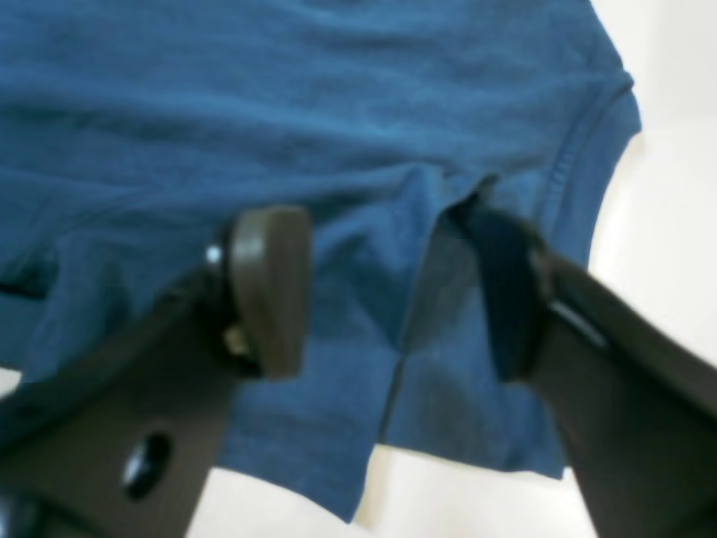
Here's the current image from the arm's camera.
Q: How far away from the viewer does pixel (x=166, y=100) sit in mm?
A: Around 210 millimeters.
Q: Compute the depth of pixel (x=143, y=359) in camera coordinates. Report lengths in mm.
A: Depth: 68 millimeters.
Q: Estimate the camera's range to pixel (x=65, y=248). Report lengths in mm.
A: 198 millimeters from the camera.
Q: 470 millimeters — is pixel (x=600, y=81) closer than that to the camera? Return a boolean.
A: True
